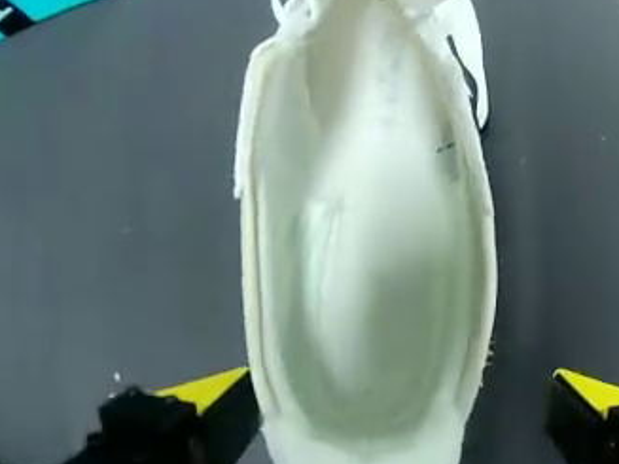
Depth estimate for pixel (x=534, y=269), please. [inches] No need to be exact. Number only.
7
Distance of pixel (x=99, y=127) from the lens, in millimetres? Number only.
244
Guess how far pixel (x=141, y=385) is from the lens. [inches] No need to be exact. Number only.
8
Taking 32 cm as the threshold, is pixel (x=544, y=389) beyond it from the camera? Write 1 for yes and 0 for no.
0
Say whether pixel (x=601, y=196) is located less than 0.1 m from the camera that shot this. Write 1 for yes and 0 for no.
0
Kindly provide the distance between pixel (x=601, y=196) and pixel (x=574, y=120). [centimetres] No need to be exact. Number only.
5
